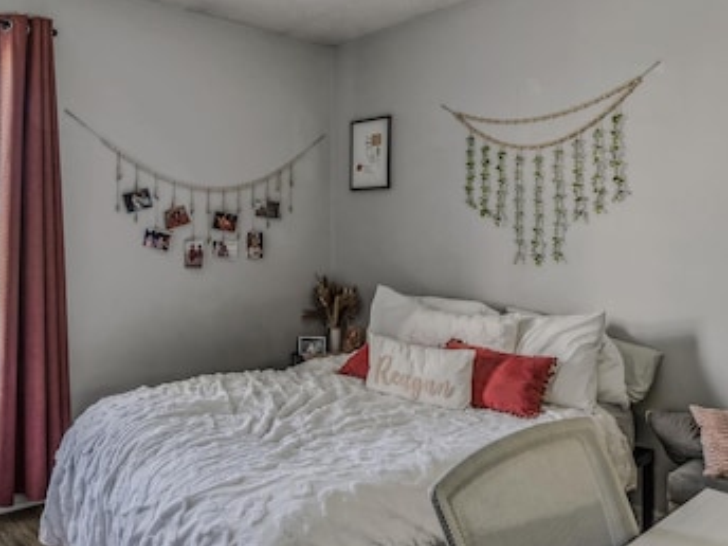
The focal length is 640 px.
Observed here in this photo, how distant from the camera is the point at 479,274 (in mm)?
3378

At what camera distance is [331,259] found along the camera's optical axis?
4109 mm

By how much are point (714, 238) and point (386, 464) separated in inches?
63.0

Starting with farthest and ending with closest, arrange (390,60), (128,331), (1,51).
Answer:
(390,60)
(128,331)
(1,51)

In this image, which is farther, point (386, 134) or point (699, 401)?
point (386, 134)

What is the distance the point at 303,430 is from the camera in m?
2.29

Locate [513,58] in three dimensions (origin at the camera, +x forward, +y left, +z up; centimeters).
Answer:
(321, -71, 105)

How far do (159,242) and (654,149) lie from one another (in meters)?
2.33

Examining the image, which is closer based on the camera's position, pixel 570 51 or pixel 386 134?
pixel 570 51

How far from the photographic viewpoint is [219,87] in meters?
3.49

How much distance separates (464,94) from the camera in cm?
341

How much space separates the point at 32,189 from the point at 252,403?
1343 mm

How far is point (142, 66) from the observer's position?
10.4 feet

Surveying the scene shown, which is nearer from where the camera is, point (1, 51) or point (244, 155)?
point (1, 51)

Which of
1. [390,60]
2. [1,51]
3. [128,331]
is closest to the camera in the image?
[1,51]

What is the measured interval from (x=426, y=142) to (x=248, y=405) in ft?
5.96

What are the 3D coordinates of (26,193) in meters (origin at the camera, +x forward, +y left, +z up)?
(2.68, 1.49, 0.35)

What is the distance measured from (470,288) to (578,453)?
6.86 ft

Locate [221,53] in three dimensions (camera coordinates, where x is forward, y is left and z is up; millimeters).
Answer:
(3497, 810, 1230)

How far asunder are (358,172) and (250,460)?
2301 millimetres

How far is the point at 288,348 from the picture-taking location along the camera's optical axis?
391 cm

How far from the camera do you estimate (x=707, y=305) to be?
266 centimetres

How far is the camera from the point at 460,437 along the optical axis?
7.52 ft
